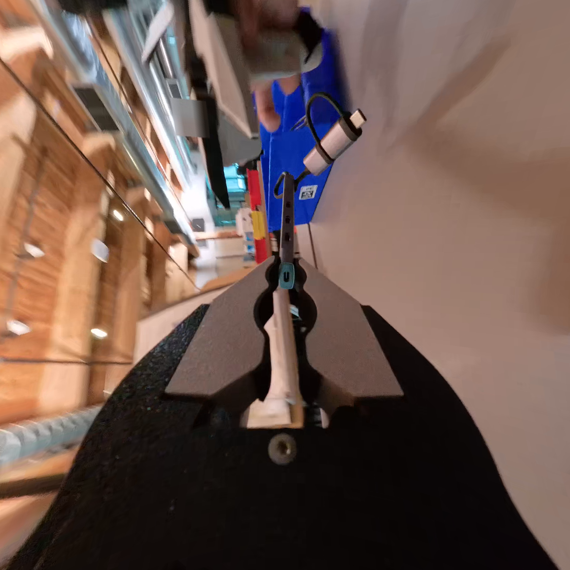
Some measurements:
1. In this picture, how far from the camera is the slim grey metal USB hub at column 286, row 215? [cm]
15.8
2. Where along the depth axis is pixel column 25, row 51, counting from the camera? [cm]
260.7
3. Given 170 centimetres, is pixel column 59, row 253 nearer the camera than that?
No.
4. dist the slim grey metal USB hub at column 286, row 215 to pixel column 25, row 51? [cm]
450.2
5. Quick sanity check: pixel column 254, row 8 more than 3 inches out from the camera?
Yes.
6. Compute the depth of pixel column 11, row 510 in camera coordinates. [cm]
179.3
